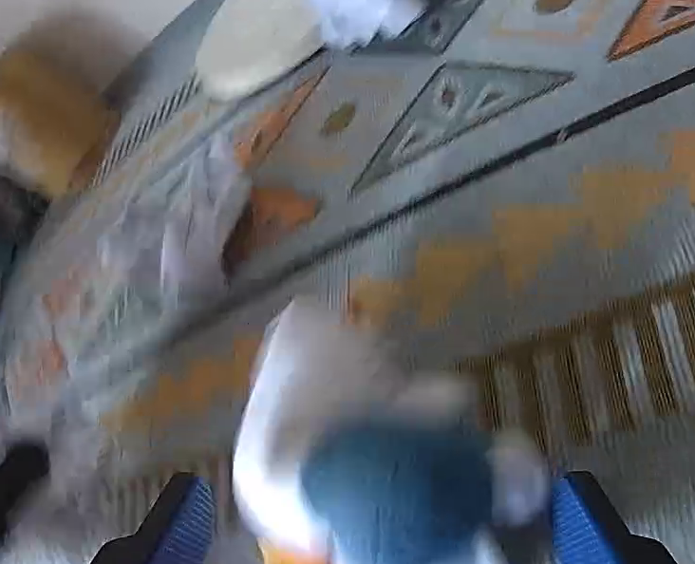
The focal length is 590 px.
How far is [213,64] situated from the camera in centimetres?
32.0

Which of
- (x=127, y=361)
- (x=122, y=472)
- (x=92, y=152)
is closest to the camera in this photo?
(x=122, y=472)

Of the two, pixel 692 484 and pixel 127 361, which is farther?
pixel 127 361

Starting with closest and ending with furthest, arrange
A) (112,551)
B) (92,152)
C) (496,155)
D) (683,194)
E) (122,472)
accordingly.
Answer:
(112,551)
(683,194)
(496,155)
(122,472)
(92,152)

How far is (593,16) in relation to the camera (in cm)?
17.0

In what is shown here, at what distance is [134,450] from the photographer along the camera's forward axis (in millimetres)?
233

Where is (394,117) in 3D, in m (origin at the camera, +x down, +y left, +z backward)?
(-0.062, -0.017, -0.213)

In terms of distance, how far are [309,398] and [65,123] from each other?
39.1 centimetres

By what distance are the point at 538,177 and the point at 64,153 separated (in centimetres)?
39.3

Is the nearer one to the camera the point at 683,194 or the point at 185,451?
the point at 683,194

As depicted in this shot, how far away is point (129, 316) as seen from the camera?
0.287m

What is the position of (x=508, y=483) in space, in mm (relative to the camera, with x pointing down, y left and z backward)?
(39, -31, -105)

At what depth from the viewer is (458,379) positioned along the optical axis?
0.485 feet

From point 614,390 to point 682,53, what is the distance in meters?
0.102

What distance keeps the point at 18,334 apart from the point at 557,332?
0.426 metres

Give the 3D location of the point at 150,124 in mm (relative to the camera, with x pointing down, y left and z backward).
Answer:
(-115, 143, -397)

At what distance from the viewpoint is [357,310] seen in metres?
0.182

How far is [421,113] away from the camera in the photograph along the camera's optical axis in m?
0.205

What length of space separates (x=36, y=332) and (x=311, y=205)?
0.908 ft

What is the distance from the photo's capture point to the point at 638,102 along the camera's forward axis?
0.146 meters

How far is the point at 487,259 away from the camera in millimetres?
158

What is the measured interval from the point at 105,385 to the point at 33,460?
88 mm

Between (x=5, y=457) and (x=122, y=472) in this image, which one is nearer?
(x=5, y=457)
